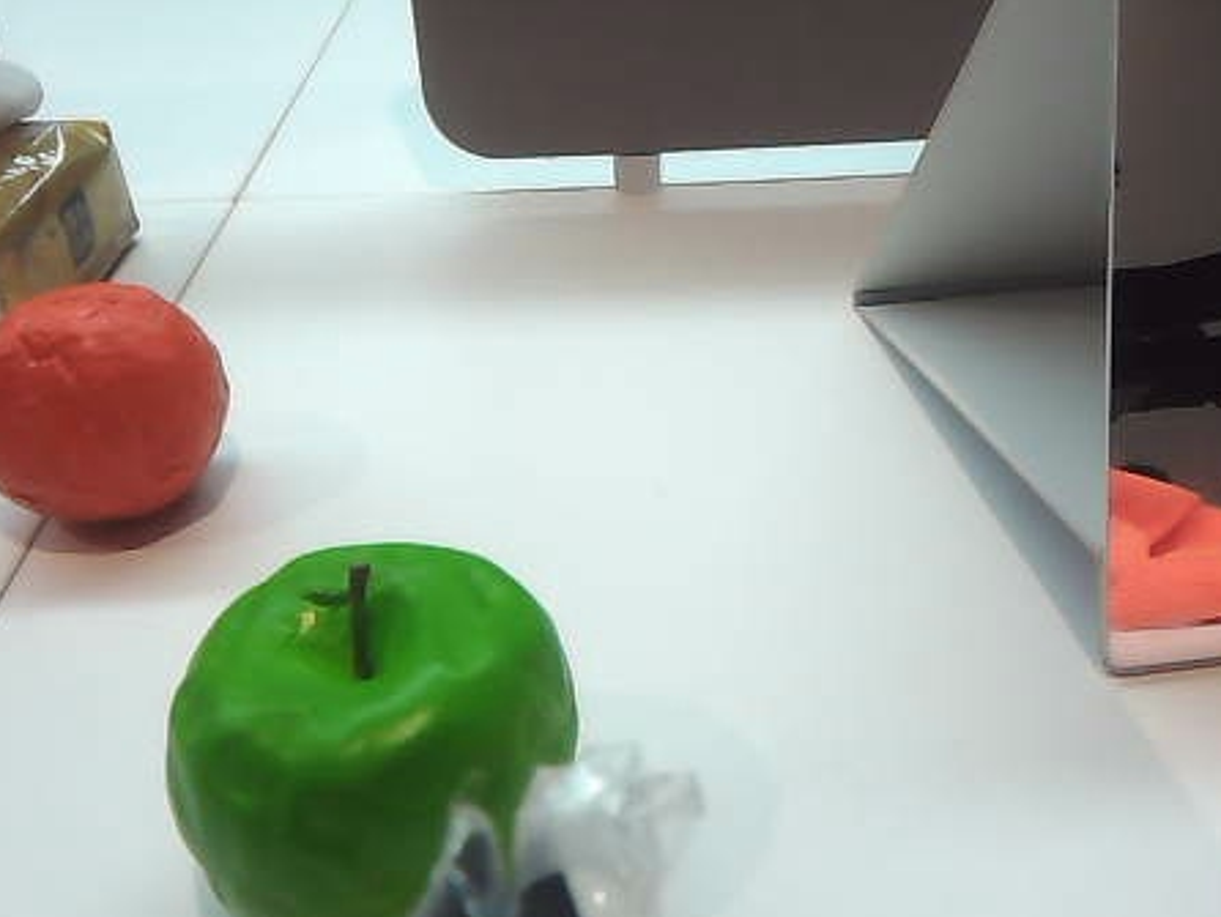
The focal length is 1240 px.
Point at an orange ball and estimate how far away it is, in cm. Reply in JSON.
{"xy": [94, 387], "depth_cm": 34.8}
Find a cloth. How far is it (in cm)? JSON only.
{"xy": [1189, 565], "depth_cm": 30.8}
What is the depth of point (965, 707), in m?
0.310
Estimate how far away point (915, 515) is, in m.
0.381
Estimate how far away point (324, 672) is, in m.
0.231
